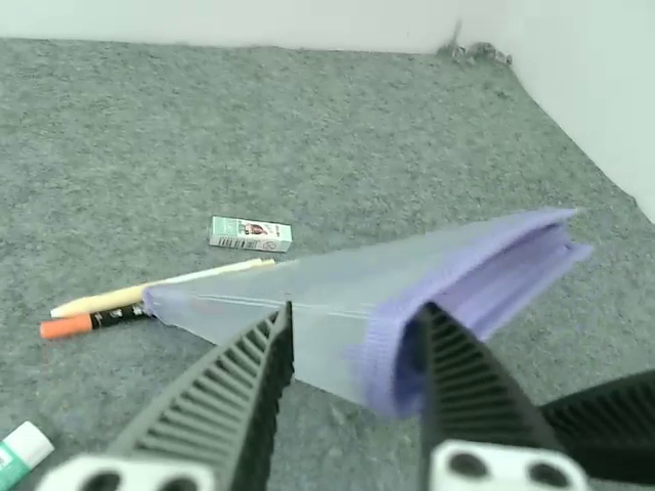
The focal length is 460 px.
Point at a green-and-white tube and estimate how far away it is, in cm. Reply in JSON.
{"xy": [20, 450], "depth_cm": 21.1}
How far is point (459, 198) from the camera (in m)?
0.48
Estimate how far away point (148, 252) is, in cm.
31.8
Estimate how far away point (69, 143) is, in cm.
34.7
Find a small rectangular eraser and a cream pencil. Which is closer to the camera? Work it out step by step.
Small rectangular eraser: at (250, 234), depth ≈ 33.8 cm
Cream pencil: at (114, 299), depth ≈ 28.4 cm
Compare the depths: 28.4 < 33.8
Closer: cream pencil
